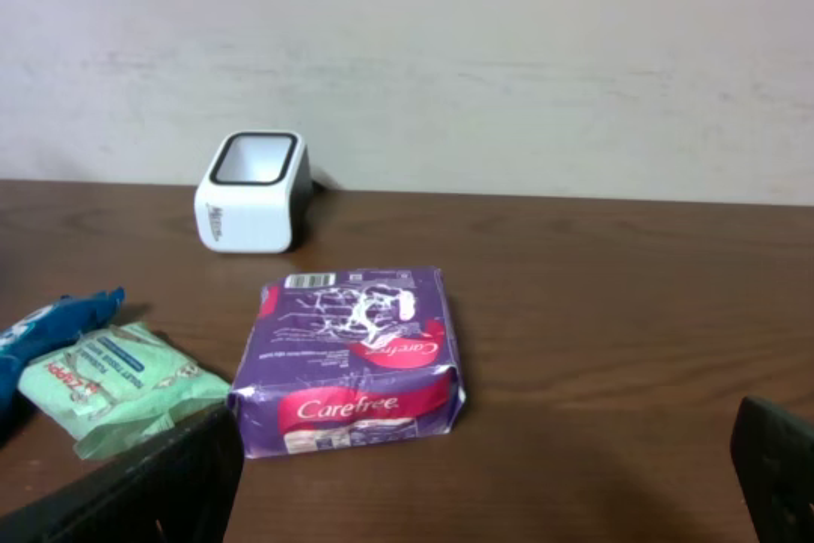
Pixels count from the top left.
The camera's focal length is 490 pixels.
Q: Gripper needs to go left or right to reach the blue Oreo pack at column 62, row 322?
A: Going by the photo, left.
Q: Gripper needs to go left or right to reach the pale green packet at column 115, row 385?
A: Going by the photo, left.
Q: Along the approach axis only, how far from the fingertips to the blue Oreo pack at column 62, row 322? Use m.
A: About 0.209 m along the axis.
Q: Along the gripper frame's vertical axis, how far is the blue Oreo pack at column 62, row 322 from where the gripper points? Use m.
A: Move 0.097 m down.
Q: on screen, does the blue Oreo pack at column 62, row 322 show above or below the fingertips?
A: In the 2D image, the blue Oreo pack at column 62, row 322 is above the fingertips.
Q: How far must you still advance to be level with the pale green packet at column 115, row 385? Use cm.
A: 15.5 cm along the approach axis.
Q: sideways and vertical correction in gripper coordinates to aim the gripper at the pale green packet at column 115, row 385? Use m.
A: It's 0.212 m left and 0.107 m down.
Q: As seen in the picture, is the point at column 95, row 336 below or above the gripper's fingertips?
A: In the picture, the point at column 95, row 336 is above the gripper's fingertips.
